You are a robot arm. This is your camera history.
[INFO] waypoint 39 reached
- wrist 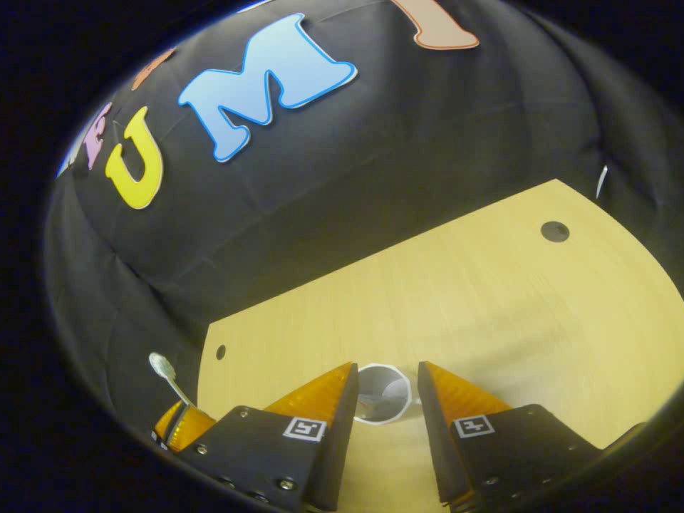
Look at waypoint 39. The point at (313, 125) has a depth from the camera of 36 cm.
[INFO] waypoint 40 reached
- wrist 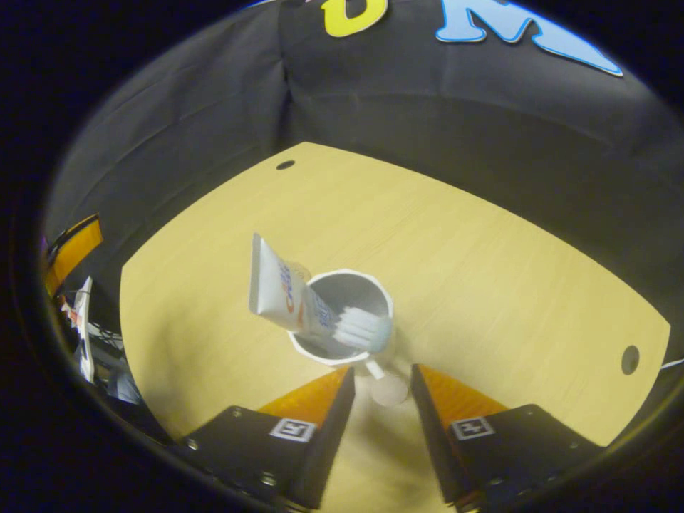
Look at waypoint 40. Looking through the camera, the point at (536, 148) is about 25 cm away.
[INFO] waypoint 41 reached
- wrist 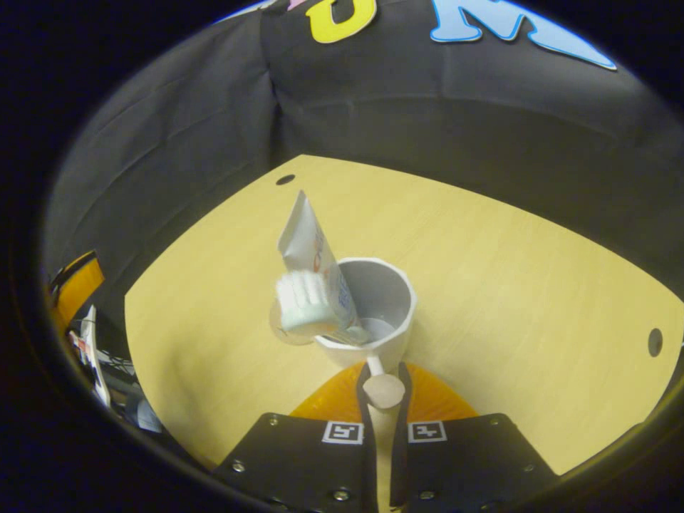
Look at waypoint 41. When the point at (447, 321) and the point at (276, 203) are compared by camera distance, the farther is the point at (276, 203).
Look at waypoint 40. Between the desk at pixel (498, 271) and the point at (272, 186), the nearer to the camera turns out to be the desk at pixel (498, 271).
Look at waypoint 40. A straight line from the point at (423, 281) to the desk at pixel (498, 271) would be 10 cm long.
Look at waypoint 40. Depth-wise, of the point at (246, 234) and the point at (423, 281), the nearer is the point at (423, 281).
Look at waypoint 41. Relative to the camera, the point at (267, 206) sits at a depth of 46 cm.
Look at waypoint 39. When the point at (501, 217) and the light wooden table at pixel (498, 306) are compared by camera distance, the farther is the point at (501, 217).
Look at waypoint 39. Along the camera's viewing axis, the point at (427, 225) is 49 cm out.
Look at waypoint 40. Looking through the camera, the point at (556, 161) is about 23 cm away.
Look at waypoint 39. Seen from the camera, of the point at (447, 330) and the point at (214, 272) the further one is the point at (214, 272).
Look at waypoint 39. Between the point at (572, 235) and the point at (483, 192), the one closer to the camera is the point at (572, 235).
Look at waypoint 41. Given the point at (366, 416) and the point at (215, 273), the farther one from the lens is the point at (215, 273).
